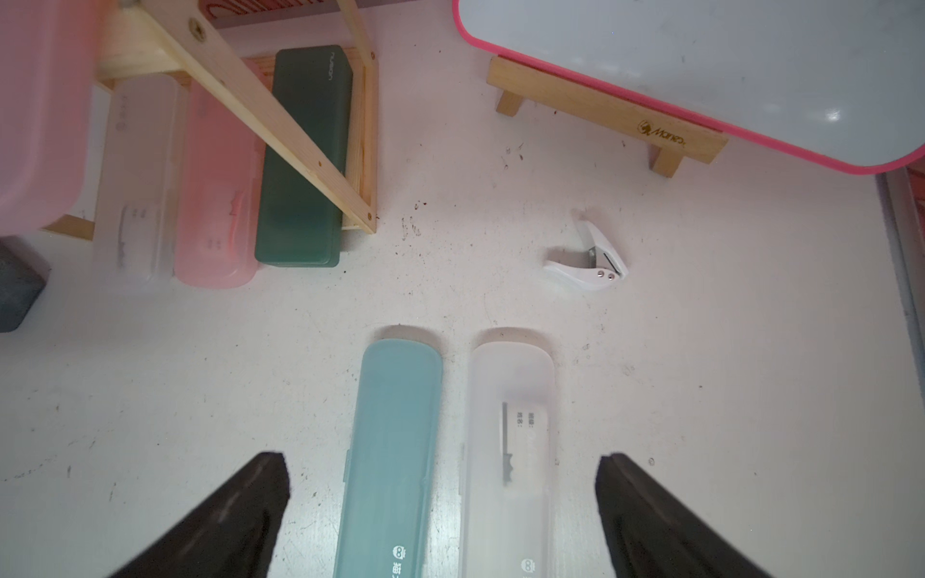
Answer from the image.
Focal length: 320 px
How far is the wooden easel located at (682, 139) from the fingertips along the camera's axes (x right, y down, z forward)? Express x, y, z in meters as the signed offset from the fingertips to it.
Answer:
0.184, -0.159, 0.157
